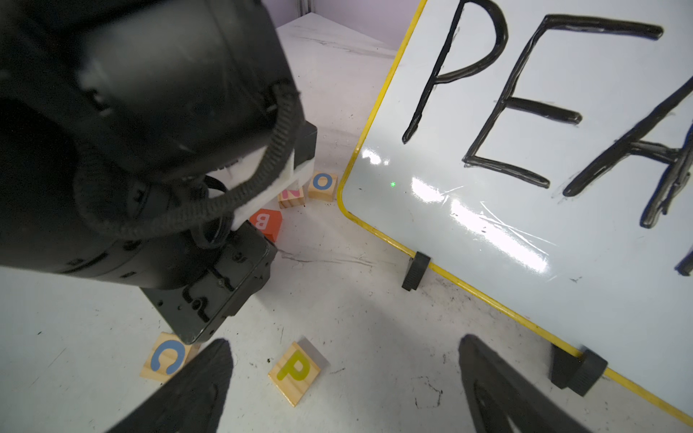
1. What's the distance between the gripper's fingertips and the block at x=294, y=372? Use millimetres. Digits only.
119
2. The whiteboard at x=559, y=241, relative to the gripper: left side or right side?
right
3. What advance is still needed to bring the fingertips level with the whiteboard at x=559, y=241? Use millimetres. Digits only.
103
